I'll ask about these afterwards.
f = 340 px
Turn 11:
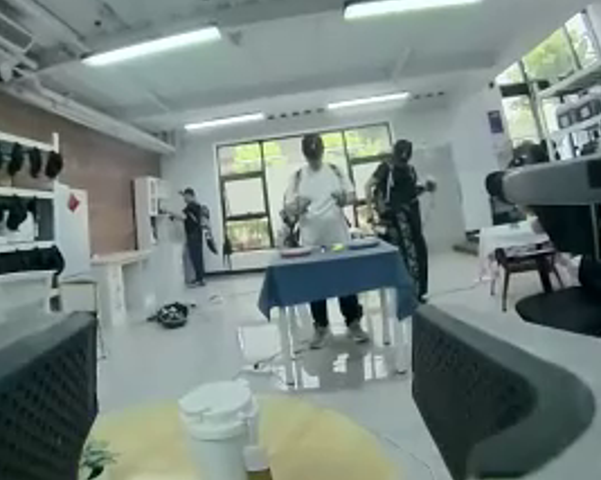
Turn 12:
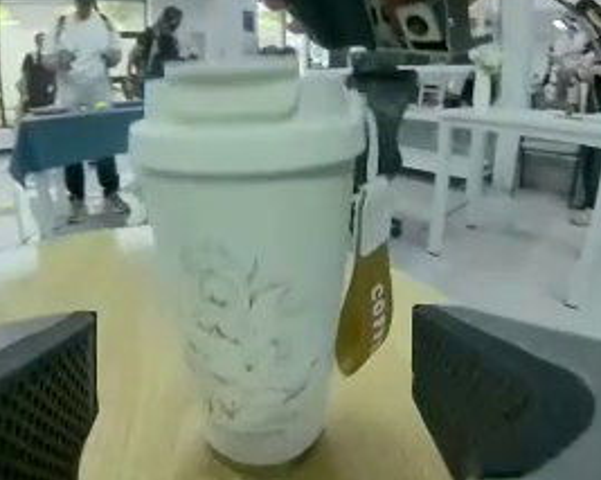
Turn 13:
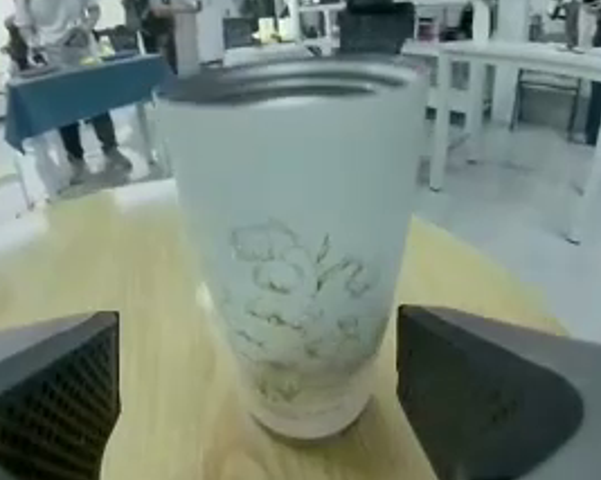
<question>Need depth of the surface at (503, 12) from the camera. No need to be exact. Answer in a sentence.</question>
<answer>It's 7 feet away.</answer>
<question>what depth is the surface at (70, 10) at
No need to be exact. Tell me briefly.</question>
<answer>Roughly 5 feet from the viewpoint.</answer>
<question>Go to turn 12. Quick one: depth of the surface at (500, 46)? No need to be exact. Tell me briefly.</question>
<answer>Somewhere near 8 feet.</answer>
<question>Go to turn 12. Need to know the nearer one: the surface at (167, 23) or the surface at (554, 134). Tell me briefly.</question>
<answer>The surface at (554, 134), I think.</answer>
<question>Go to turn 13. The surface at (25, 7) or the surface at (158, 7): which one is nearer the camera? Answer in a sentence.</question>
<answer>It looks like the surface at (25, 7) is nearer.</answer>
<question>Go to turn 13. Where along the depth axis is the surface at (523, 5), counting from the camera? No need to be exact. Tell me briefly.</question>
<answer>Estimated at 7 feet.</answer>
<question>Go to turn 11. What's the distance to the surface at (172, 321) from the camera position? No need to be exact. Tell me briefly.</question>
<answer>Somewhere near 12 feet.</answer>
